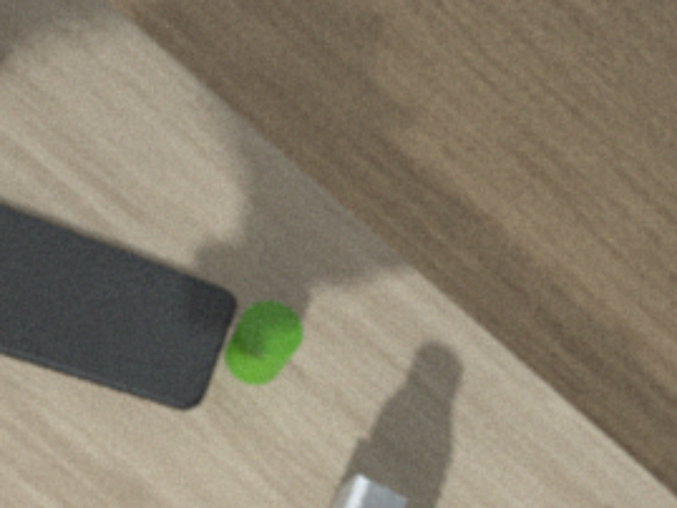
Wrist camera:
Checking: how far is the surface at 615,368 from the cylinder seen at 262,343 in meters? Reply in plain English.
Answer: The real-world distance between the surface at 615,368 and the cylinder seen at 262,343 is approximately 1.53 meters.
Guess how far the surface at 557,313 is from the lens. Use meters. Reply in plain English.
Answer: In this image, the depth of the surface at 557,313 is roughly 1.68 meters.
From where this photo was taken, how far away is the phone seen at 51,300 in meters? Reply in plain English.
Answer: Judging by eye, the phone seen at 51,300 is 0.33 meters from the camera.
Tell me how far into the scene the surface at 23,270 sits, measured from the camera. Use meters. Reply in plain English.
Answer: The z-distance from the camera to the surface at 23,270 is 0.34 meters.
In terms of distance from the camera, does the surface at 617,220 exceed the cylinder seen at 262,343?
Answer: Yes.
